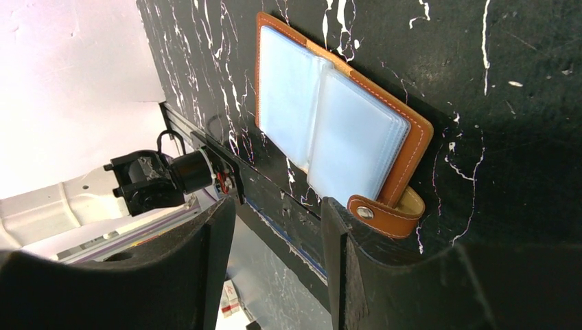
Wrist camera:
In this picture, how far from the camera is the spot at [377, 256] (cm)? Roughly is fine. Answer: 7 centimetres
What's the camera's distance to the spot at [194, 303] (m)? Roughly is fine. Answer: 0.09 metres
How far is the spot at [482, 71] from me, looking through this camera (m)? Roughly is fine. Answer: 0.11 metres
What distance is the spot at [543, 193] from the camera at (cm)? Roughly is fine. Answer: 11 centimetres
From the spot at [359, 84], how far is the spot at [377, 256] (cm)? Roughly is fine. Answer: 11 centimetres
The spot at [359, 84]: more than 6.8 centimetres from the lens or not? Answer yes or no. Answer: Yes
